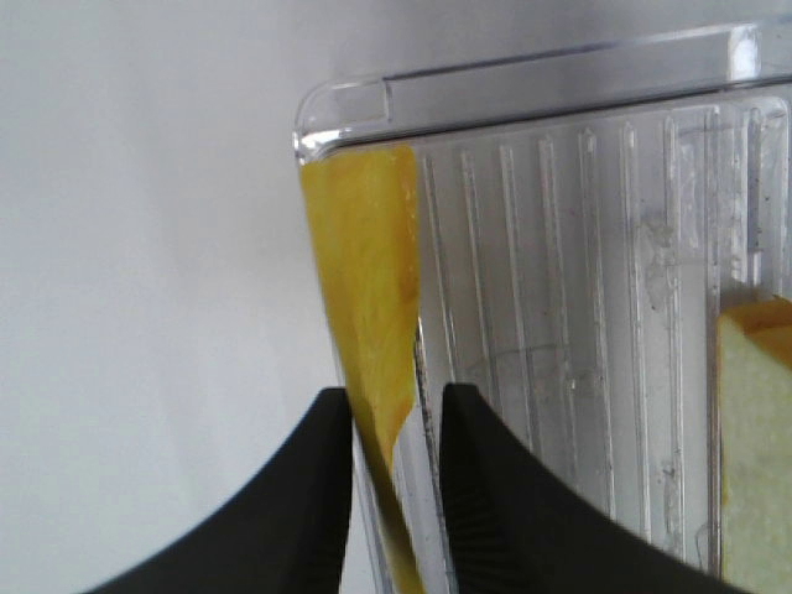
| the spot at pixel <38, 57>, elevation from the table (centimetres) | 0 |
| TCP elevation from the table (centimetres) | 7 |
